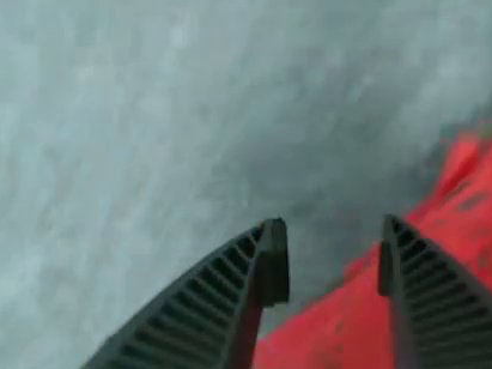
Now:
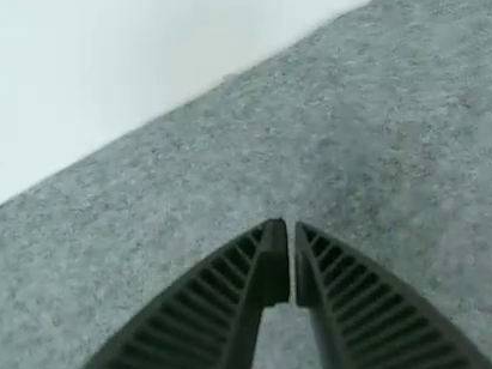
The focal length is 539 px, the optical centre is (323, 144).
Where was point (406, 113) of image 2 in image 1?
out of view
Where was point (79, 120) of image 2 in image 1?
out of view
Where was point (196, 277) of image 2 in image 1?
on the gripper
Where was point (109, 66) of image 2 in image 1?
out of view
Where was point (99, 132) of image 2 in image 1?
out of view
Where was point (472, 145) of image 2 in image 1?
out of view
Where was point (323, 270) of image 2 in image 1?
on the gripper
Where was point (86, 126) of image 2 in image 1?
out of view
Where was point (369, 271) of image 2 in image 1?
on the gripper
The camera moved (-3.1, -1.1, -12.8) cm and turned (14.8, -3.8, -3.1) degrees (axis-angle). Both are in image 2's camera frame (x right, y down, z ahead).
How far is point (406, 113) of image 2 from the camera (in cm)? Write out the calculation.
Match in image 1: out of view, so can't triangulate
Depth by eye ~ 39.2 cm
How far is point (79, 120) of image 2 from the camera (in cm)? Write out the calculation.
Match in image 1: out of view, so can't triangulate
Depth by eye ~ 38.9 cm
